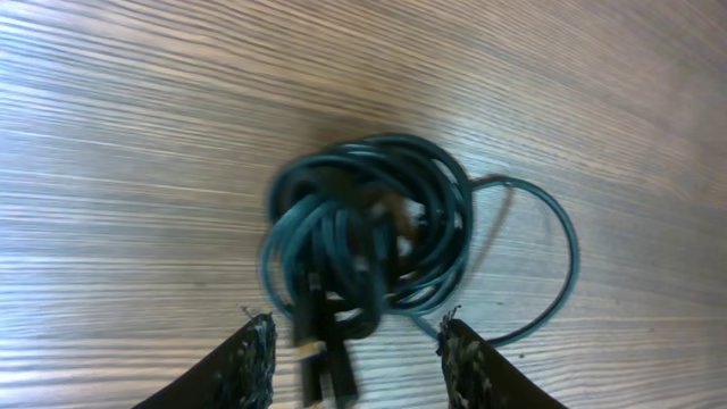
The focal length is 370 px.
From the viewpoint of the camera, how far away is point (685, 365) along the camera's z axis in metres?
0.418

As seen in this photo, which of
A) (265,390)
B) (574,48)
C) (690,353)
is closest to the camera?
(265,390)

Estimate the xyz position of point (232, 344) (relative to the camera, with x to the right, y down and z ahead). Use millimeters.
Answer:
(-27, 28, 74)

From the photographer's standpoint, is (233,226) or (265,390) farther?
(233,226)

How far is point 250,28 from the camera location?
0.158m

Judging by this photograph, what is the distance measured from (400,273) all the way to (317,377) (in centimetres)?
6.3

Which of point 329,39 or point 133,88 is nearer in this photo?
point 133,88

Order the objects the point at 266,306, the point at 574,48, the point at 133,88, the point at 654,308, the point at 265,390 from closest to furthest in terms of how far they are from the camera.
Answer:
the point at 265,390
the point at 133,88
the point at 266,306
the point at 574,48
the point at 654,308

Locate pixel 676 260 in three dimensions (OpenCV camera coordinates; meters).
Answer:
(0.302, 0.053, 0.352)

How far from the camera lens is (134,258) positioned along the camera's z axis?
0.162 meters

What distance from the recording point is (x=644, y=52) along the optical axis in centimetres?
26.2

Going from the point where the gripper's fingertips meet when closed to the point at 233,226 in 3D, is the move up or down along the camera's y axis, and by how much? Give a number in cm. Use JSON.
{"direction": "up", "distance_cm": 2.4}

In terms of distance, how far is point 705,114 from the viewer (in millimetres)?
311

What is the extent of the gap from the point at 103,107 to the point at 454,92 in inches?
6.61

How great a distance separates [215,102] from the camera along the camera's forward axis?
16.0 cm

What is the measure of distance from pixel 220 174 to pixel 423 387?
0.646 ft

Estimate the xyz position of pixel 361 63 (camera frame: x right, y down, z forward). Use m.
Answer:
(-0.001, -0.070, 0.181)

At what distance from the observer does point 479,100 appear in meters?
0.215

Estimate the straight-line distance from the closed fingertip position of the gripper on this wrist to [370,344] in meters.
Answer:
0.142

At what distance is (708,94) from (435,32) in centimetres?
27.4

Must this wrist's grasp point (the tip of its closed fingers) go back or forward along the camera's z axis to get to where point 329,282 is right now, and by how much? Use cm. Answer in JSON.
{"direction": "forward", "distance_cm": 6.8}

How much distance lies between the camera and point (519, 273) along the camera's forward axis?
0.871ft

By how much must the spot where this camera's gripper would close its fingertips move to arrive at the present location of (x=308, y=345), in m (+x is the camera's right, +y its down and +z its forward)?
(-0.021, 0.022, 0.050)

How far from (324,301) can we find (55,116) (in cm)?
12.7

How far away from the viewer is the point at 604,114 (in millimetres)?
261

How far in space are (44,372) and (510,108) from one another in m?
0.272
